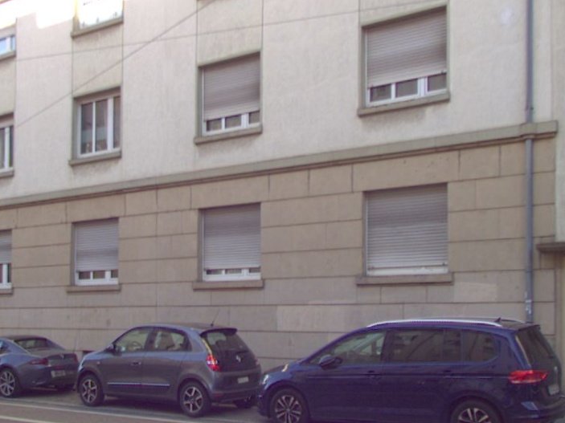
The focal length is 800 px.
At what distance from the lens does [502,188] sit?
14.6 m

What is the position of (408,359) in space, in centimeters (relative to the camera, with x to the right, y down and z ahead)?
(170, 197, 1100)

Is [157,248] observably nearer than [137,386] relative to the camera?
No

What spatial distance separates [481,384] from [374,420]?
159cm

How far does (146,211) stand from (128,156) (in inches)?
58.7

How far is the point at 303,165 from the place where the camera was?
16770 millimetres

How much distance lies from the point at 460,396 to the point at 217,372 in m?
4.24

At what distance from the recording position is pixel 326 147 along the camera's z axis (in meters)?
16.6

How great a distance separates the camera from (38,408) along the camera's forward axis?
46.7 ft

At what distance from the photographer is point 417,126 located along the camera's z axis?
616 inches

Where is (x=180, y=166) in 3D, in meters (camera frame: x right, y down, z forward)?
(-2.39, -1.01, 18.65)

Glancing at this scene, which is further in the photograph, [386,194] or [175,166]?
[175,166]

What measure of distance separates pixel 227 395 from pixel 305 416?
1930 millimetres

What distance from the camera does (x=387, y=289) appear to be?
51.1ft

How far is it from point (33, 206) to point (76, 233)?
5.86 feet

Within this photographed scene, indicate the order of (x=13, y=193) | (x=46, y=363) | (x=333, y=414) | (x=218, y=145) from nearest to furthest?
(x=333, y=414) → (x=46, y=363) → (x=218, y=145) → (x=13, y=193)

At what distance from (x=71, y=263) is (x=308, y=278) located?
711cm

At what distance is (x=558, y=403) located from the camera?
35.0 ft

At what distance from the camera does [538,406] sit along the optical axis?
33.5 ft

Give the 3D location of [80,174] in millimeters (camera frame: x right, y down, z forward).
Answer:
(-5204, -934, 20441)

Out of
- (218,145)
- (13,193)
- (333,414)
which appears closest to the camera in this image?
(333,414)

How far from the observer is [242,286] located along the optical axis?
681 inches
